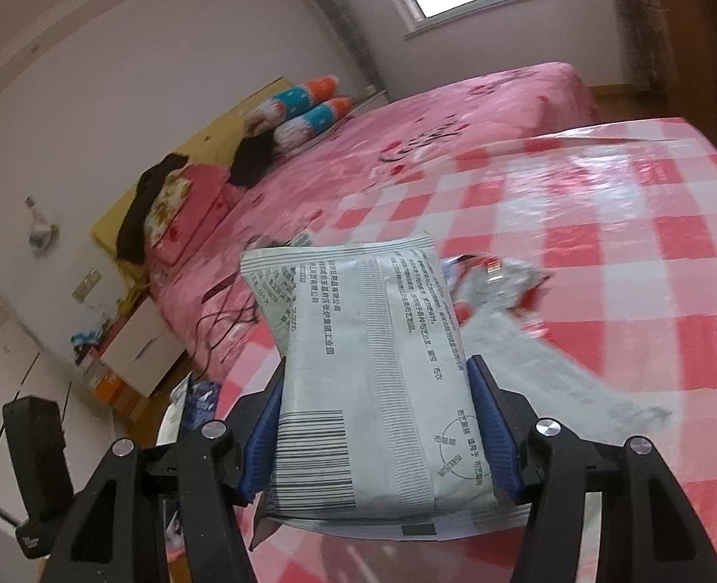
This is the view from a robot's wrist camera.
Which object, the surface at (600,240) or the surface at (504,523), has more distance to the camera? the surface at (600,240)
Please tell me the depth of the surface at (367,184) as seen from the camera. 900 mm
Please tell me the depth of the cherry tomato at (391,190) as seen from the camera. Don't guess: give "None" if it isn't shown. None
